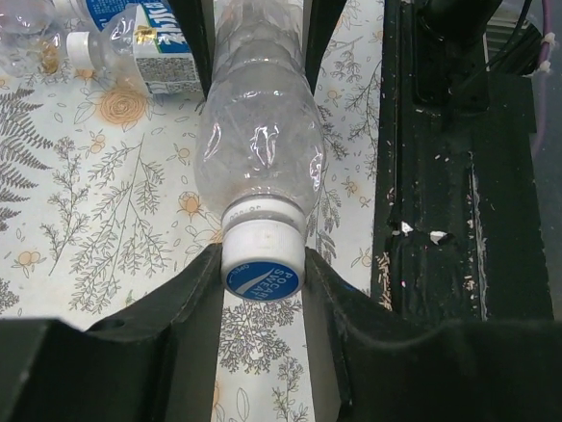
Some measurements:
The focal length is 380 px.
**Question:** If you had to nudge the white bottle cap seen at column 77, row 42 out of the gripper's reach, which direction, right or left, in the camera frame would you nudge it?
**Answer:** Left.

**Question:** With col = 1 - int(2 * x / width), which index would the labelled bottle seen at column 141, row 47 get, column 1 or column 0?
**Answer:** Column 1.

